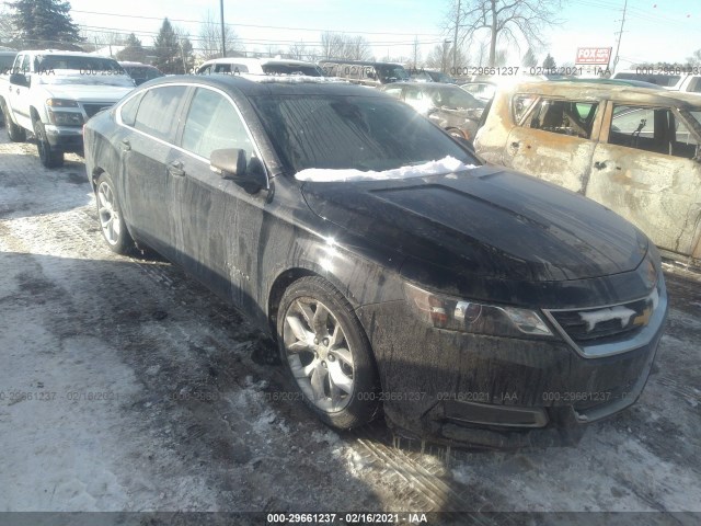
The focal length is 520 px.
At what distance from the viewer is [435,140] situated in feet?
12.2

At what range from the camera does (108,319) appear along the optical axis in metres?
3.71

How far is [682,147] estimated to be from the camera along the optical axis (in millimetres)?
5277

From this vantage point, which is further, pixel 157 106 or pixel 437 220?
pixel 157 106

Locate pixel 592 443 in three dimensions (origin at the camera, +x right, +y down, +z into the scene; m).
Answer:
(1.22, 0.91, 2.64)

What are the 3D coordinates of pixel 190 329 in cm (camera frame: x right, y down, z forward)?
(-111, 46, 362)

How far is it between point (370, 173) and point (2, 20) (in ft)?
183

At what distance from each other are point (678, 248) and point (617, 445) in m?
3.06

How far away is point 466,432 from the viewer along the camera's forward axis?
2215 millimetres

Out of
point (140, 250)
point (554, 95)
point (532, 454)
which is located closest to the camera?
point (532, 454)

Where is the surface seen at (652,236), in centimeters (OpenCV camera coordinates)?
(293, -26, 506)

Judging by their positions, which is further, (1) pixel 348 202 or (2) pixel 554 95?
(2) pixel 554 95

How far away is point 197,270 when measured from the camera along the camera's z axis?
3549mm

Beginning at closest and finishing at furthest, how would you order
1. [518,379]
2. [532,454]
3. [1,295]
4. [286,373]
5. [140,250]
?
[518,379]
[532,454]
[286,373]
[1,295]
[140,250]

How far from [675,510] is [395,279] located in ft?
5.13

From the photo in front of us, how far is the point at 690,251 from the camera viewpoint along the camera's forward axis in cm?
484

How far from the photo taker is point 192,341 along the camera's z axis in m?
3.46

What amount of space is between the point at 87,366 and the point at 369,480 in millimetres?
1866

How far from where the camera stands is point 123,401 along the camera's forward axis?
283cm

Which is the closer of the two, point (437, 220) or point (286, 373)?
point (437, 220)

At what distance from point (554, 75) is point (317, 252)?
18659 mm

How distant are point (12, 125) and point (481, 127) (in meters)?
9.31

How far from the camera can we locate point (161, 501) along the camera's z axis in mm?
2207
